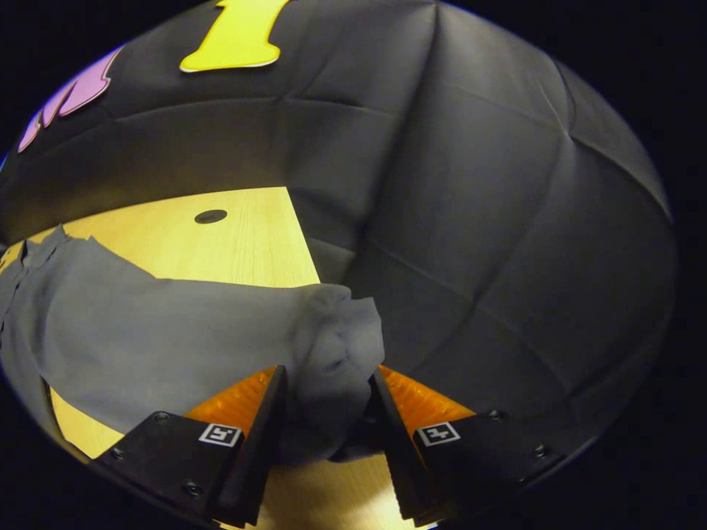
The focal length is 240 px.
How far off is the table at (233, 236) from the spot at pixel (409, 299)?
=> ~311 mm
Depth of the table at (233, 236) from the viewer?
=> ~271 mm
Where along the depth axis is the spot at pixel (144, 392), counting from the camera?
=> ~82 mm
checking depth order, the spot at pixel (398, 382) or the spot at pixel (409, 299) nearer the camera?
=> the spot at pixel (398, 382)
